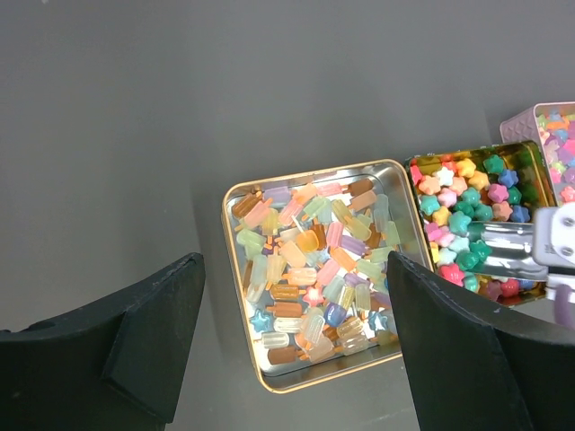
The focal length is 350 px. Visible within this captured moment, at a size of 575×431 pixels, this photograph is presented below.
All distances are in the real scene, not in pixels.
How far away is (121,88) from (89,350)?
1.181 feet

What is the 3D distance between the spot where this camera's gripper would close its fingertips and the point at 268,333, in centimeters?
21.3

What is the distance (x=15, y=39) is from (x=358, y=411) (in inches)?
20.02

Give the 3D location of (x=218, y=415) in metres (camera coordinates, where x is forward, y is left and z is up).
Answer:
(0.325, 0.069, -0.186)

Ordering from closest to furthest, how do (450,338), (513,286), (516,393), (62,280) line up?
(516,393) → (450,338) → (62,280) → (513,286)

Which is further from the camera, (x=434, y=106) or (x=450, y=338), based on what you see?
(x=434, y=106)

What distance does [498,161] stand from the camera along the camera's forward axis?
418 mm

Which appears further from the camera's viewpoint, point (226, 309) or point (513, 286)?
point (513, 286)

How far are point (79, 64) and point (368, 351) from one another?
0.412 metres

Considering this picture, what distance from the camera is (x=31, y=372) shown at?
53 mm

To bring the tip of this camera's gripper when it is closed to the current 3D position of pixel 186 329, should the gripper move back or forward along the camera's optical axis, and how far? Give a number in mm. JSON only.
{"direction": "back", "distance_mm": 24}

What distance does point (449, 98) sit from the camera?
1.444 ft

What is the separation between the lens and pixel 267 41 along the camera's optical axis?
40.3 centimetres

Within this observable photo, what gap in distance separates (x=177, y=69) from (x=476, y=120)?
1.202 ft

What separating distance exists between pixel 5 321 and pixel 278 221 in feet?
0.847

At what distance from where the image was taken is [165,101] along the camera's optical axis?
36.7cm

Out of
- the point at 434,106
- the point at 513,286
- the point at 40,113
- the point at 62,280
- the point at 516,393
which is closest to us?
the point at 516,393

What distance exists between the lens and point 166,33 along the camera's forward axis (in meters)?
0.380

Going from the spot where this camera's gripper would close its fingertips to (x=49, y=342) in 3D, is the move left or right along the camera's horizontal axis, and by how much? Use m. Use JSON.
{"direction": "left", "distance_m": 0.041}

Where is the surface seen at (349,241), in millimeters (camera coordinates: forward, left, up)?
(371, -61, -27)

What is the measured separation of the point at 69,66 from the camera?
35.4 cm

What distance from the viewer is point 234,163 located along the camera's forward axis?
37.0cm

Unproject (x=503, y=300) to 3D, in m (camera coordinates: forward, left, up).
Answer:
(0.390, -0.237, -0.095)

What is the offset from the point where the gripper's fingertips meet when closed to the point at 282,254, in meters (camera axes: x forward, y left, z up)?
(0.205, 0.011, -0.020)

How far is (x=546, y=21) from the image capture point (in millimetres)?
499

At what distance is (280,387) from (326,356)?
5.4 cm

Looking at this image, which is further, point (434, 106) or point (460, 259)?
point (434, 106)
